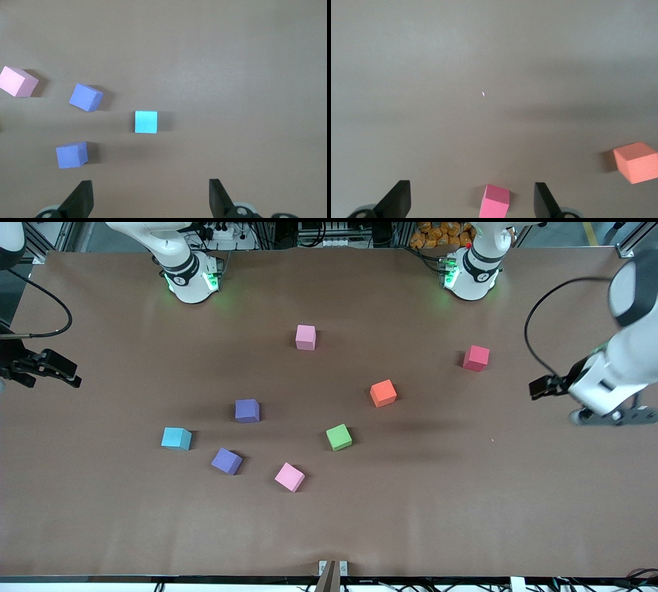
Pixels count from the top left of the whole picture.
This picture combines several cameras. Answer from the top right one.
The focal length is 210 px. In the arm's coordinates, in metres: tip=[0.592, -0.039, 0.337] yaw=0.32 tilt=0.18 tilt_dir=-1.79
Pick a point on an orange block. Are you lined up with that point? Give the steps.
Orange block: at (637, 161)
Spot straight below the gripper: (494, 105)
Gap right in the picture ≈ 0.301 m
Gap up in the picture ≈ -0.109 m
Picture right, in the arm's axes = (cos(yaw), sin(yaw)) = (cos(0.32), sin(0.32)) = (0.949, 0.315)
Picture up, in the arm's axes = (-sin(yaw), cos(yaw)) = (-0.315, 0.949)
Move = gap right * picture right + gap up * picture up = 0.301 * (0.949, 0.315) + (-0.109) * (-0.315, 0.949) = (0.320, -0.009) m
Target = tip + move = (0.592, -0.039) + (0.320, -0.009) = (0.912, -0.048) m
Distance to move = sqrt(0.320^2 + (-0.009)^2) = 0.320 m
Lined up (within 0.02 m)? 0.320 >= 0.02, so no
